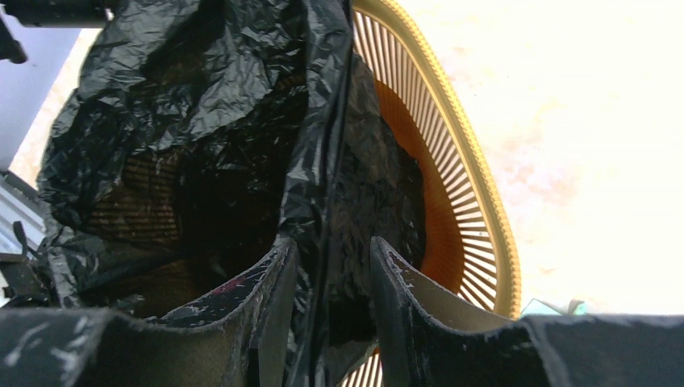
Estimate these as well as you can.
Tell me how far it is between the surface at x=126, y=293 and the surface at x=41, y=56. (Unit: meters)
Just about 0.630 meters.
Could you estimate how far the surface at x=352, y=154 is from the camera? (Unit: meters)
It's roughly 0.198 meters from the lens.
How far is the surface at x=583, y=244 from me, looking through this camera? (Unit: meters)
Around 0.414 meters.
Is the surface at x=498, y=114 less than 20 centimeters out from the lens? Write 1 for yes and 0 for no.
0
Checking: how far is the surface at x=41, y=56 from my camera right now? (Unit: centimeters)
60.8 centimeters from the camera.
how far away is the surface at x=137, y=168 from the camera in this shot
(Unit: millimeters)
That's 244 millimeters.
